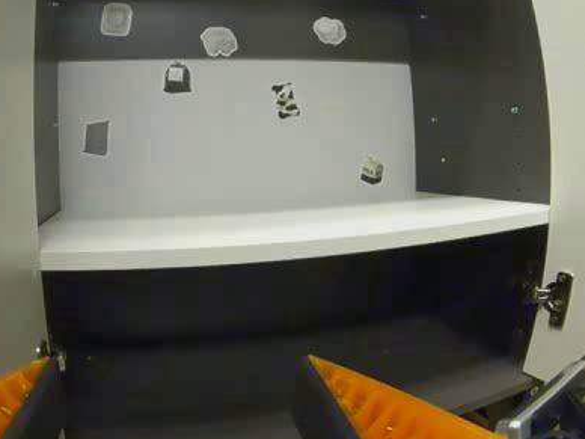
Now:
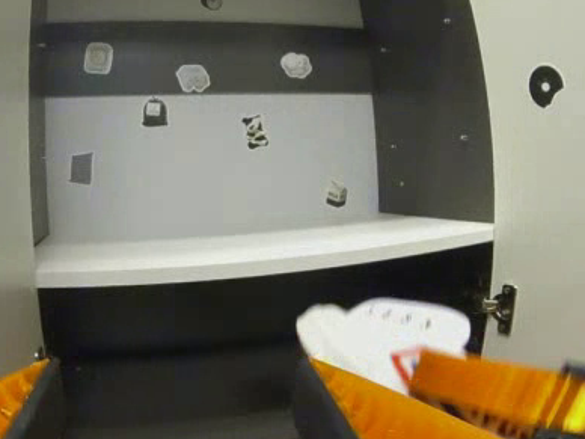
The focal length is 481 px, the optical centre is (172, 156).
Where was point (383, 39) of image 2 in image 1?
[422, 6]
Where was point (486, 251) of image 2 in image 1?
[539, 234]
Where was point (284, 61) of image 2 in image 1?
[316, 25]
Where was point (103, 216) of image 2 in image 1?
[118, 191]
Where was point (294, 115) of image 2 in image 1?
[327, 83]
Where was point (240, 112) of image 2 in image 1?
[269, 79]
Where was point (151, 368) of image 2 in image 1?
[169, 359]
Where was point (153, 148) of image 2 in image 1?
[175, 117]
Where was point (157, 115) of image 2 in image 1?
[180, 81]
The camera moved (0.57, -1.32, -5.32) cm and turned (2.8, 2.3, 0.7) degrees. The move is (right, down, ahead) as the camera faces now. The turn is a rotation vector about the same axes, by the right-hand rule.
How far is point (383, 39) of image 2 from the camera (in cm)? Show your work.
Match in image 1: (422, 6)
Lens distortion: too large to triangulate
Depth by eye ≈ 65.9 cm
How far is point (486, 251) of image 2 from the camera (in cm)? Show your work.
Match in image 1: (539, 234)
Lens distortion: too large to triangulate
Depth by eye ≈ 44.3 cm
